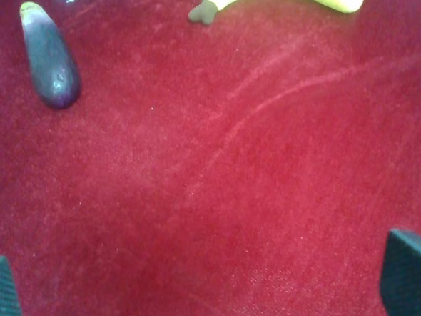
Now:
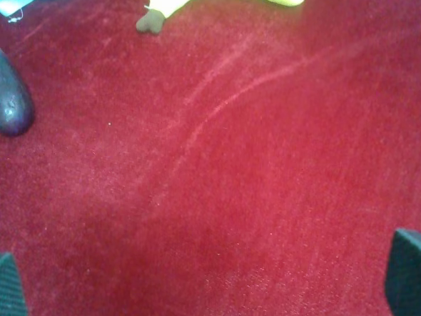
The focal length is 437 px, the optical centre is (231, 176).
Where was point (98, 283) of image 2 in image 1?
[125, 263]
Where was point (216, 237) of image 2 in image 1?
[246, 234]
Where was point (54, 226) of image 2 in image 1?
[88, 202]
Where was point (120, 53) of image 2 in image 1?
[170, 40]
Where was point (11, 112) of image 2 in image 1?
[59, 85]
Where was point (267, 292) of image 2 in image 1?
[291, 295]
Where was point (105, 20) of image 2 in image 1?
[158, 6]
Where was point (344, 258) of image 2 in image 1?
[373, 272]
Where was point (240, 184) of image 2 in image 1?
[275, 184]
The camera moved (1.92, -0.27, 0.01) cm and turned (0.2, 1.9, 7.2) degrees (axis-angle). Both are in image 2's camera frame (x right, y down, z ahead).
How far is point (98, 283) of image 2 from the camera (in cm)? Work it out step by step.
Same point in image 1: (125, 263)
Lens distortion: small
Corrected for the turn = (125, 263) rotated by (-0.2, -1.9, -7.2) degrees = (121, 279)
Shift in x = 121 - 98 = 23 px
Pixels from centre = 121 - 231 = -110 px
Depth = (focal length * move right - pixels from centre * move ahead) / shift = (437 * 1.92 - (-110) * 0.01) / 23 = (839.04 - (-1.1)) / 23 = 840.14 / 23 = 36.5 cm
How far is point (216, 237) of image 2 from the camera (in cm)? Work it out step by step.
Same point in image 1: (246, 234)
Lens distortion: small
Corrected for the turn = (246, 234) rotated by (-0.2, -1.9, -7.2) degrees = (239, 234)
Shift in x = 239 - 216 = 23 px
Pixels from centre = 239 - 231 = 8 px
Depth = (focal length * move right - pixels from centre * move ahead) / shift = (437 * 1.92 - 8 * 0.01) / 23 = (839.04 - 0.08) / 23 = 838.96 / 23 = 36.5 cm
